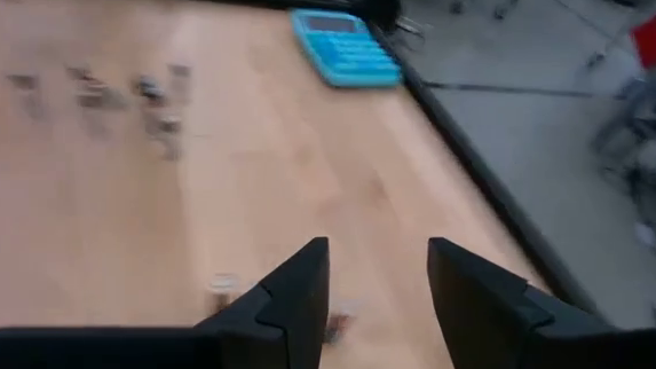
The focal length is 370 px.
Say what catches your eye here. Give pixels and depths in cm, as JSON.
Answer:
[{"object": "silvery batteries", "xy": [147, 97], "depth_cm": 31.2}]

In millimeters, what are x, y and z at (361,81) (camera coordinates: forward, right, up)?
(472, 43, 130)

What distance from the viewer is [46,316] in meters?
0.224

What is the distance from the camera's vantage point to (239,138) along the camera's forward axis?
1.205 feet

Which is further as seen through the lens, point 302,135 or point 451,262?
point 302,135

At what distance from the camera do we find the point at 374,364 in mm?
252

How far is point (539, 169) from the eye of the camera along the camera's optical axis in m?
1.993

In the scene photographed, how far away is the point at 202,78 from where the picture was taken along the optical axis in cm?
41.4

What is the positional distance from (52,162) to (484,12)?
13.395 feet

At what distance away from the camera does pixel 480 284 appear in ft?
0.236

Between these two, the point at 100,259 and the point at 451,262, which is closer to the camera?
the point at 451,262

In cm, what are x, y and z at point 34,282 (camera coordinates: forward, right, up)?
(23.5, -18.2, -6.1)

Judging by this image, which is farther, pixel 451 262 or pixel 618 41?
pixel 618 41

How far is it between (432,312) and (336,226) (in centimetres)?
10.5

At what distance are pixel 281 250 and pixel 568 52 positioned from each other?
4168mm

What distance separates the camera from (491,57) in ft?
9.415

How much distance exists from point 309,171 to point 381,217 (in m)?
0.082

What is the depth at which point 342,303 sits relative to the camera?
0.278 m
